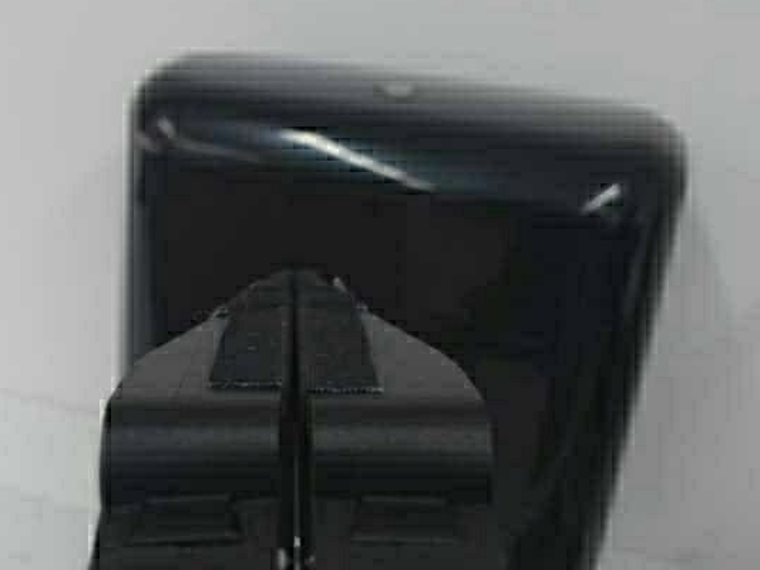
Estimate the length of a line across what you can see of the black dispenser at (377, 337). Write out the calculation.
Actual span ≈ 29.4 cm
Endpoints: (127, 313), (641, 364)
Span in the image = √((641 − 127)² + (364 − 313)²) = 517 px
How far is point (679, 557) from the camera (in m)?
0.68
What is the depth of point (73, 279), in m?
0.77
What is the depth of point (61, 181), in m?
0.74
